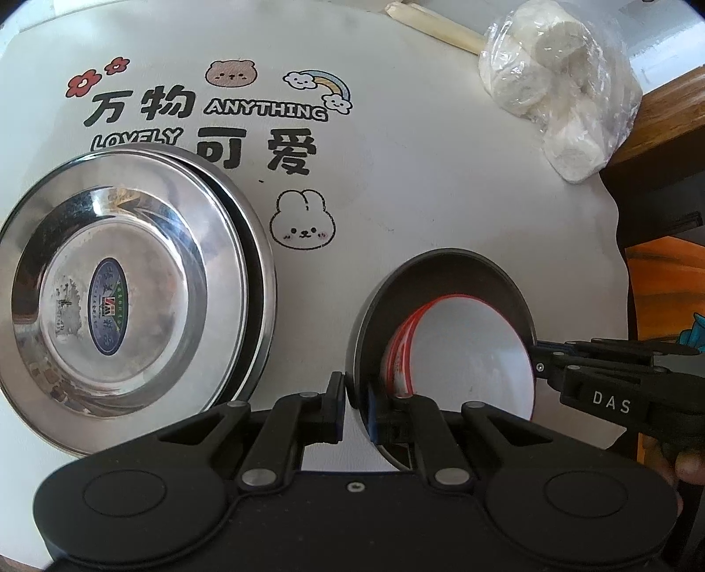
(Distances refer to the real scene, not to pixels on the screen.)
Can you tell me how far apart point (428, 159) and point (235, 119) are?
0.149 metres

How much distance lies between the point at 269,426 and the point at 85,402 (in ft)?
0.415

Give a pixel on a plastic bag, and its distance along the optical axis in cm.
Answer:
(559, 91), 24.4 cm

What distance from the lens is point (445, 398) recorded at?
16.2 centimetres

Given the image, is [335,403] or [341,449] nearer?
[335,403]

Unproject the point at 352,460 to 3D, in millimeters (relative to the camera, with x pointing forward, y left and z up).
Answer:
(191, 2, -99)

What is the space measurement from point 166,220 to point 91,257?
0.165 ft

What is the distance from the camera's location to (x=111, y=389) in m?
0.134

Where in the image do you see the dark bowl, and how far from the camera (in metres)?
(444,273), 0.164 metres

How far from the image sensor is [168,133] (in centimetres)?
16.9

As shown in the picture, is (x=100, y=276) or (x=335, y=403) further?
(x=100, y=276)

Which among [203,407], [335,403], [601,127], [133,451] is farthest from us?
[601,127]

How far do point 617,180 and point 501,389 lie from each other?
0.469 metres

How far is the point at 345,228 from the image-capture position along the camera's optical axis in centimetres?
20.7

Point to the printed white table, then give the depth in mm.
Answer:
(441, 175), 242 mm

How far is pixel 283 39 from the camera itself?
0.206 m

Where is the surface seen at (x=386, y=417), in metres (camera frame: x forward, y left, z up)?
(0.099, -0.009, -0.036)

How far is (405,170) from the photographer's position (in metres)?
0.230

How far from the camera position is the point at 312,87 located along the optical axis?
0.692ft

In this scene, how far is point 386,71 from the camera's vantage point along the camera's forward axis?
9.42 inches
